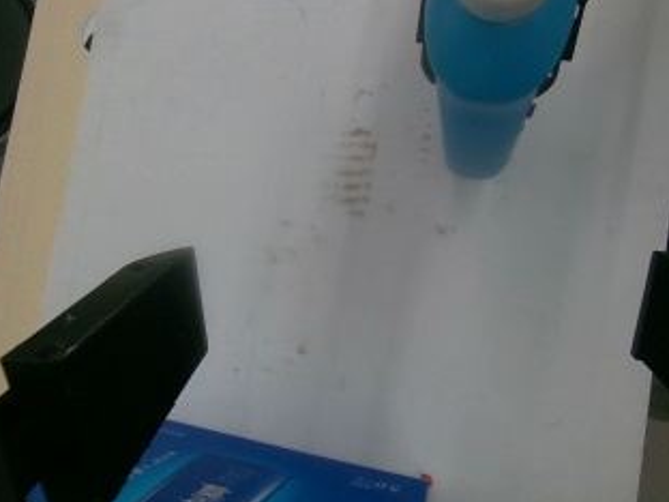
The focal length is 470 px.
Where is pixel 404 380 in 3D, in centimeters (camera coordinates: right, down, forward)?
(5.4, 9.9, 35.3)

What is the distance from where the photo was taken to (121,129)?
0.434 metres

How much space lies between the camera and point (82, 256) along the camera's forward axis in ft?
1.416

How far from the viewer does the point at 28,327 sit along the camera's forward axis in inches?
18.07

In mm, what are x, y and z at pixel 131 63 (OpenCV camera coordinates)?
(-183, -171, 437)

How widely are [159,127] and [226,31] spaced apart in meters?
0.103

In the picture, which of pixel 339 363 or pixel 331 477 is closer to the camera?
pixel 331 477

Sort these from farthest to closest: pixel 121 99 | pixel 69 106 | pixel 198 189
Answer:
pixel 69 106 > pixel 121 99 > pixel 198 189

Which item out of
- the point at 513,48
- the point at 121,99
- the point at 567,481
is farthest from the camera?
the point at 121,99

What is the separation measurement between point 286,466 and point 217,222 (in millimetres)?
201

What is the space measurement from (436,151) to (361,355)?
0.560 feet

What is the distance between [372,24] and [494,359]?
286mm

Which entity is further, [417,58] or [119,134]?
[119,134]

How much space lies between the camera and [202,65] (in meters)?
0.420

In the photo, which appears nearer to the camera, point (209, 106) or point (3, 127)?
point (209, 106)

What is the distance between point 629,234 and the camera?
32.4cm

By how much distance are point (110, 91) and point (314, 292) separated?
0.267 meters

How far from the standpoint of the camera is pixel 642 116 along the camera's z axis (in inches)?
12.95

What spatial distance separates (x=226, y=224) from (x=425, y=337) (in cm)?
19.0

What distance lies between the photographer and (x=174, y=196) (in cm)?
41.5

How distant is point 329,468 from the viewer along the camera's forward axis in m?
0.341

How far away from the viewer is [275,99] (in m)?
0.400

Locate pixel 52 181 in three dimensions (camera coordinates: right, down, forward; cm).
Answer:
(-27.0, -6.7, 46.8)
